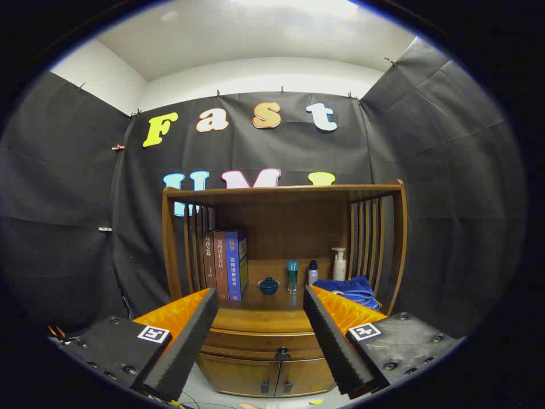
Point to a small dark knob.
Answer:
(283, 353)

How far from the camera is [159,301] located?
3.187ft

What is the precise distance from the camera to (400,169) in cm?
90.5

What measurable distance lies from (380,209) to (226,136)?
1024mm

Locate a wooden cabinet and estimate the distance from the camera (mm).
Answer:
[284,255], 706 mm

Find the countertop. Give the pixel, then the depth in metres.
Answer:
[261,318], 0.407 metres

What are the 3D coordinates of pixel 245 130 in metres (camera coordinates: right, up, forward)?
(-0.166, 0.550, 1.105)

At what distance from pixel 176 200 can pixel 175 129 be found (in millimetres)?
1051

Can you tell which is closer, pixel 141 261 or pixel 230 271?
pixel 230 271

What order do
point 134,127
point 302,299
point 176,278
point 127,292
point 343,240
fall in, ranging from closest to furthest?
point 176,278, point 302,299, point 343,240, point 127,292, point 134,127

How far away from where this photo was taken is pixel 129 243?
97.4cm

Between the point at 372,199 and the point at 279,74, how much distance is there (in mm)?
1464

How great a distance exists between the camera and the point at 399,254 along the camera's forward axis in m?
0.323

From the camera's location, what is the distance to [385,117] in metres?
0.977

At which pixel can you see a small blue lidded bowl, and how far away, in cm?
[268, 285], 57.4 cm

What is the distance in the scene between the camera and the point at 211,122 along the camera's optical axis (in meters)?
1.129

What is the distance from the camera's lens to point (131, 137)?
3.572ft

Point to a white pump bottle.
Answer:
[339,264]

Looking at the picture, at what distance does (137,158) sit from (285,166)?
1075mm

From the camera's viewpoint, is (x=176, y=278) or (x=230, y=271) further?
(x=230, y=271)

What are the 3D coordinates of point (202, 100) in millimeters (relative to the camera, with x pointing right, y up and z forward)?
(-512, 924, 1146)

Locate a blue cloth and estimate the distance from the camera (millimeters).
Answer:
(352, 288), 427 millimeters

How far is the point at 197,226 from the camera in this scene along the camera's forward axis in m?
0.549
